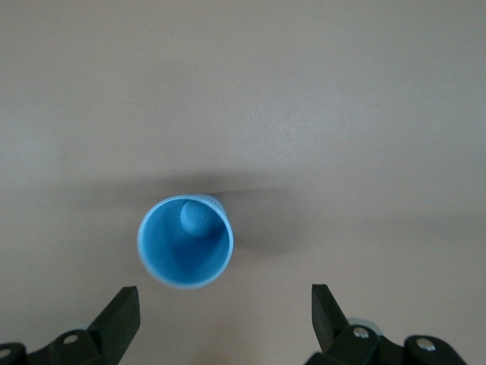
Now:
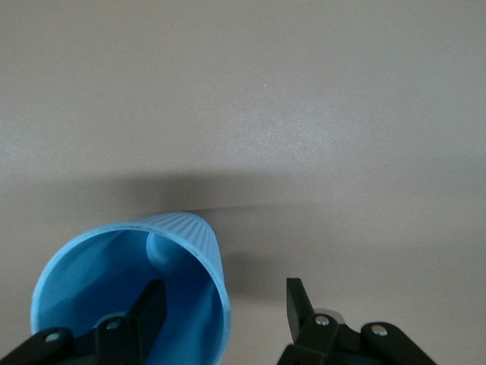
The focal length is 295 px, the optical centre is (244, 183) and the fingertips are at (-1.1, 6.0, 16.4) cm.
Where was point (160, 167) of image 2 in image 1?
[188, 167]
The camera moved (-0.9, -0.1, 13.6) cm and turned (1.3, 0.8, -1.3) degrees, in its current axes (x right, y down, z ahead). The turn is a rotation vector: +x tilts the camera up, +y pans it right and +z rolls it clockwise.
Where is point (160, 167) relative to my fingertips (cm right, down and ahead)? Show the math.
In image 1: (188, 167)
Lens distortion: small
Corrected for the turn = (188, 167) rotated by (-1.3, -0.8, 1.3) degrees = (184, 172)
Parallax in x = 184 - 160 = 24 px
Pixels from centre = 184 - 244 = -60 px
Depth = (focal length * move right - pixels from centre * move ahead) / parallax = (295 * (-0.9) - (-60) * 13.6) / 24 = (-265.5 - (-816)) / 24 = 550.5 / 24 = 22.9 cm
Right of the camera = (x - centre x) * depth / focal length = (160 - 244) * 22.9 / 295 = -6.5 cm
Down from the camera = (y - centre y) * depth / focal length = (167 - 183) * 22.9 / 295 = -1.2 cm
From the fingertips = (right, down, depth) - fingertips = (-6.5, -1.2, 22.9) - (-1.1, 6.0, 16.4) = (-5.4, -7.2, 6.5) cm
Between the fingers? no
